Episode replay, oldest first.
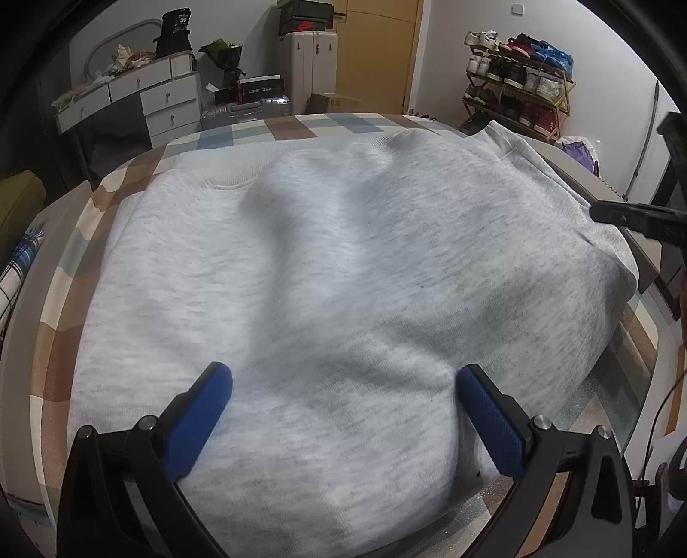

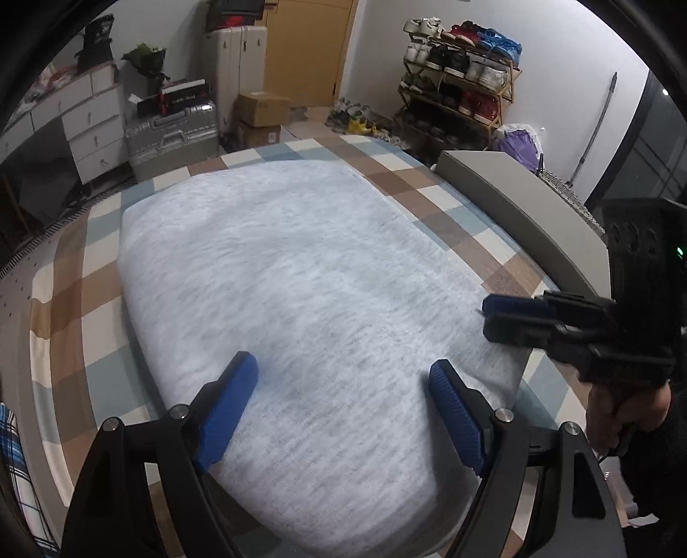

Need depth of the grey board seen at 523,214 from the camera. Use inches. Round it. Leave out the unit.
15
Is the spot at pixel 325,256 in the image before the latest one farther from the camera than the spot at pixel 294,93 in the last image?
No.
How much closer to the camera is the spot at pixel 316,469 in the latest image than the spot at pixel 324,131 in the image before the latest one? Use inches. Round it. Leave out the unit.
11
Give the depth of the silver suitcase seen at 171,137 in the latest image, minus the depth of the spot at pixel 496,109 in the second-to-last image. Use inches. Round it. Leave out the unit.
-8
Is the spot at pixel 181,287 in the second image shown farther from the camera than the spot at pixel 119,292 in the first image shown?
Yes.
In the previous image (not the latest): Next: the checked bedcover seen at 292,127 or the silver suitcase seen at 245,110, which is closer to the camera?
checked bedcover
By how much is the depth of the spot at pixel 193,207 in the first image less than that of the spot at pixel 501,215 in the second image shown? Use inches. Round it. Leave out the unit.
10
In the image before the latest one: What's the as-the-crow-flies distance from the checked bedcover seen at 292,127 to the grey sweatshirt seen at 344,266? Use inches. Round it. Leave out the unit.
15
